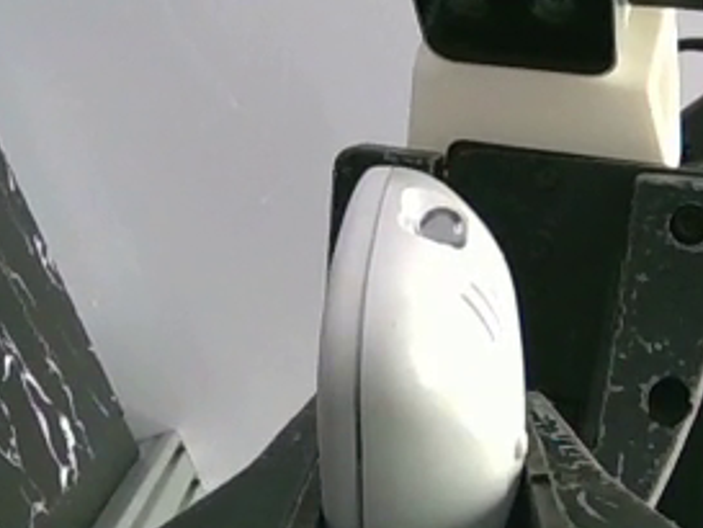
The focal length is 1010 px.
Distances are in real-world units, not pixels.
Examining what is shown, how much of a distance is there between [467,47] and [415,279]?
0.12 m

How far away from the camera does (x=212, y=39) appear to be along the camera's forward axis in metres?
0.74

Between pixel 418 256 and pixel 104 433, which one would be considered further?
pixel 104 433

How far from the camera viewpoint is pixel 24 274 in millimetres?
658

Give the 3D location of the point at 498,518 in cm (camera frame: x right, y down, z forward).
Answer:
(1.5, 2.6, 10.0)

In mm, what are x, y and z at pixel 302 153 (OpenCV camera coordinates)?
(-35, -82, 755)

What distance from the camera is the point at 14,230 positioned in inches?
26.37

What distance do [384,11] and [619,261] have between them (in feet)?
1.87

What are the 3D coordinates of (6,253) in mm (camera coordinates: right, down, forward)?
(-213, -6, 644)

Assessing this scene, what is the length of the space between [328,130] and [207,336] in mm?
185

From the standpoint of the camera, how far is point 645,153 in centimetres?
20.4

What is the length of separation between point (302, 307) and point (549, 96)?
1.911 feet

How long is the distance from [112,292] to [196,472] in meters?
0.16

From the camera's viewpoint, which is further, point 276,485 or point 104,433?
point 104,433

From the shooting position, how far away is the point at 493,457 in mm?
99

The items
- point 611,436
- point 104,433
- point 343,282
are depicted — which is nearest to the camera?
point 343,282

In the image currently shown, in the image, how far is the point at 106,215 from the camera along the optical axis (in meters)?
0.77

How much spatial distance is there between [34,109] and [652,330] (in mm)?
651

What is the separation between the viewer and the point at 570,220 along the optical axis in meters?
0.20

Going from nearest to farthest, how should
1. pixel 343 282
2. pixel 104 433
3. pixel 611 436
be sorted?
1. pixel 343 282
2. pixel 611 436
3. pixel 104 433

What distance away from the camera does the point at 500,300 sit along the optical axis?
0.347 ft

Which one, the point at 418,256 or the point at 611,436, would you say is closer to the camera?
the point at 418,256

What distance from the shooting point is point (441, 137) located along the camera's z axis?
21.9 cm
